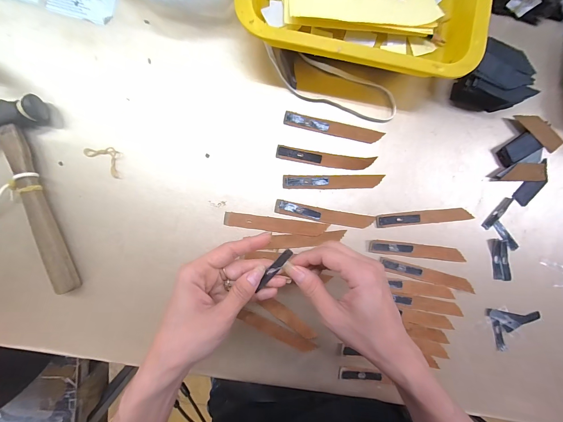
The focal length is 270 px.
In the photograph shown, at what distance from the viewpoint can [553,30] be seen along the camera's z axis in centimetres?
34.5

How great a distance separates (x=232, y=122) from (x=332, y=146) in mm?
126

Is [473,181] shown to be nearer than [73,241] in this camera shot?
No

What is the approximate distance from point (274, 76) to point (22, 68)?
286mm

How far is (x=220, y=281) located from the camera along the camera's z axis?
25.1 cm

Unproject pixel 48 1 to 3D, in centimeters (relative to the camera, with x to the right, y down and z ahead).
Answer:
(-26.4, -23.8, 30.5)

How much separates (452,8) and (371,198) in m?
0.227

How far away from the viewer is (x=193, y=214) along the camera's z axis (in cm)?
32.5

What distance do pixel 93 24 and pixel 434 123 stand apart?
1.394 ft

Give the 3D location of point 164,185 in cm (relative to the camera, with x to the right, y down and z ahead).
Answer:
(-14.0, -3.0, 32.3)

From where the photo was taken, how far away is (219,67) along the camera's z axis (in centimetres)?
32.6

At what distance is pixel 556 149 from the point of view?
0.339m

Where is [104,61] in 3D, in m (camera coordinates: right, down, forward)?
(-0.206, -0.173, 0.313)

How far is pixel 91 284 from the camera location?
0.320m

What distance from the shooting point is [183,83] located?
1.058ft

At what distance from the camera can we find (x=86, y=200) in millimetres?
313

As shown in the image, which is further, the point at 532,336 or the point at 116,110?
the point at 532,336

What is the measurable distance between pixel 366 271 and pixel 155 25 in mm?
360

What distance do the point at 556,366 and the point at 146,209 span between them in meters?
0.567

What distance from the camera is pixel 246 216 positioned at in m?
0.328

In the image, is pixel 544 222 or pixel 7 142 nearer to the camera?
pixel 7 142
